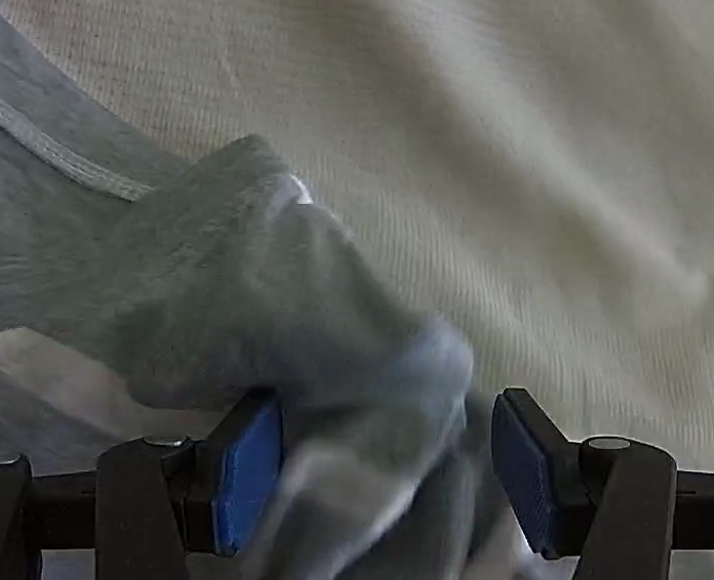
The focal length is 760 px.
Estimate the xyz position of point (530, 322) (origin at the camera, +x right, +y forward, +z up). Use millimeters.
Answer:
(38, 166, -7)

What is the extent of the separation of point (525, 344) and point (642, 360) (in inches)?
1.23

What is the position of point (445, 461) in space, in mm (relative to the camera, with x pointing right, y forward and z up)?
(16, 138, -32)

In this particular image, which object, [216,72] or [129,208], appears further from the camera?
[216,72]

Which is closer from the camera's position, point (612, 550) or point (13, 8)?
point (612, 550)

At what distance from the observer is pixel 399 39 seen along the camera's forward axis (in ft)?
0.560

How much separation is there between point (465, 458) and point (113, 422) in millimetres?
64

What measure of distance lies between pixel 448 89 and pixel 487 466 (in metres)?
0.085

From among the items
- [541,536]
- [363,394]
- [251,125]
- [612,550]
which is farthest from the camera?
[251,125]

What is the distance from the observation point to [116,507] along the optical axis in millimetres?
81

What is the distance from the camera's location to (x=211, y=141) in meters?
0.157

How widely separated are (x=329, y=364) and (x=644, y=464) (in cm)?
5.7

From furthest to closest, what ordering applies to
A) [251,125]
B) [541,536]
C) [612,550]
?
[251,125] → [541,536] → [612,550]

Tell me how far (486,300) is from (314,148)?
4.9cm

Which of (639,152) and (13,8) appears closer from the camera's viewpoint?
(13,8)

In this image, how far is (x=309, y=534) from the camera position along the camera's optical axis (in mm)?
126

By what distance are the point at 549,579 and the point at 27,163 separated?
0.127m

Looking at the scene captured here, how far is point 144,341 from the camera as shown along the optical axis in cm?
12.6

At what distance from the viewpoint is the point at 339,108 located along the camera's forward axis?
165mm

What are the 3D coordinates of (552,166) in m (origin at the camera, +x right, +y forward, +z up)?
(0.046, 0.175, 0.029)

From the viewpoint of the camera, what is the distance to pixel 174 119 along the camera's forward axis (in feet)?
0.514

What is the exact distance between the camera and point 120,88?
15.5 cm

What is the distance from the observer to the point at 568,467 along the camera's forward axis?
0.102 metres
